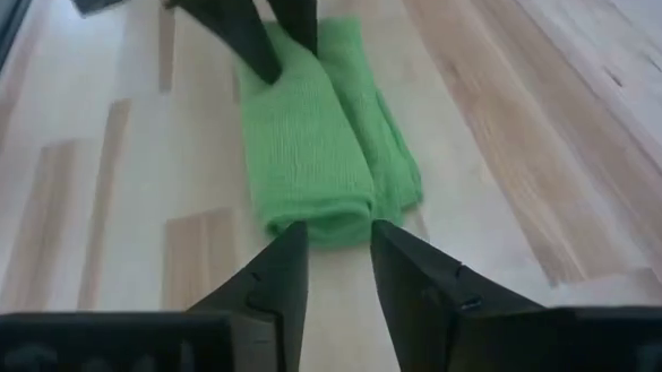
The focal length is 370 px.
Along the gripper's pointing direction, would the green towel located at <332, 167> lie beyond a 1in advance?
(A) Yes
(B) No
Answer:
A
